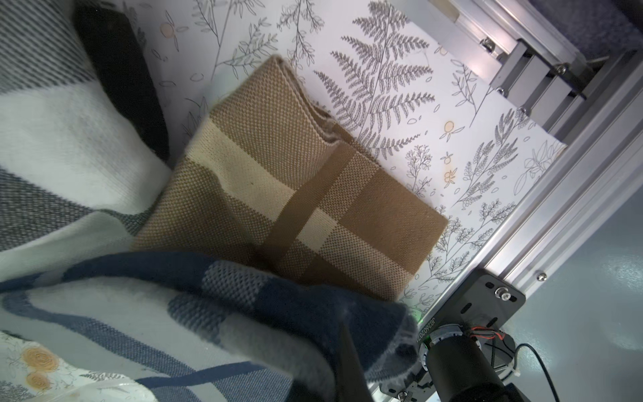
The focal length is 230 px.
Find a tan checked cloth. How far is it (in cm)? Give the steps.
Position in the image: (275, 200)
Opposite edges: (190, 142), (404, 286)
Span in the image = √((404 − 190)² + (286 − 142)²) = 258 px
Actual span ≈ 21.0 cm
Distance from the camera = focal length × actual span / span in the image = 230 × 21.0 / 258 = 18.7 cm
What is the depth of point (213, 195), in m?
0.170
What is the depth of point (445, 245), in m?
0.239
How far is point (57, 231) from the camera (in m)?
0.143
